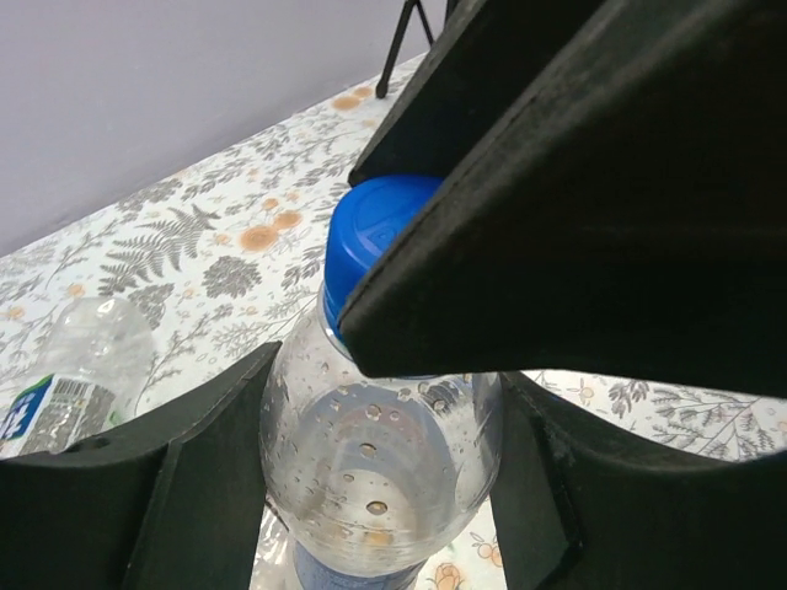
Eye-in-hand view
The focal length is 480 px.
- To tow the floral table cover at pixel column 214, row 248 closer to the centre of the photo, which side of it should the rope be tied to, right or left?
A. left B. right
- B
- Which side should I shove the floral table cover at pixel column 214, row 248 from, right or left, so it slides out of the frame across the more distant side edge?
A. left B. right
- A
